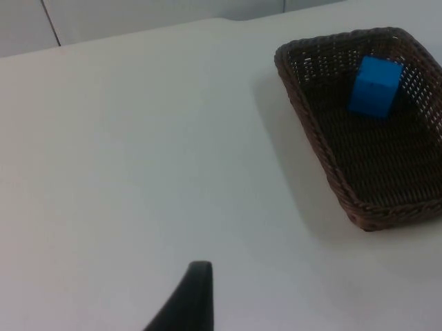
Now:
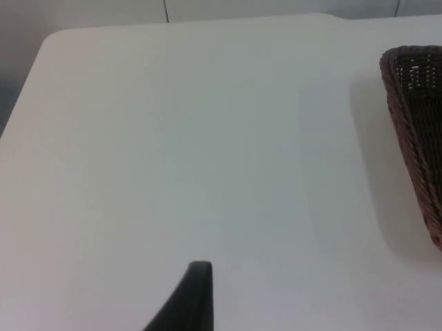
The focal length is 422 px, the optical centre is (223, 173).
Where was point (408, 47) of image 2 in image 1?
[298, 41]
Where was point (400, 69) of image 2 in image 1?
[294, 64]
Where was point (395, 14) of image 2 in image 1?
[283, 10]
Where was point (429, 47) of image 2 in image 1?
[317, 38]
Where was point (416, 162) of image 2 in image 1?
[321, 150]
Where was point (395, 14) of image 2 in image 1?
[283, 10]
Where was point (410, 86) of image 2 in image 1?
[306, 78]
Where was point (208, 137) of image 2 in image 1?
[121, 158]
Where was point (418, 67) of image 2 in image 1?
[310, 58]
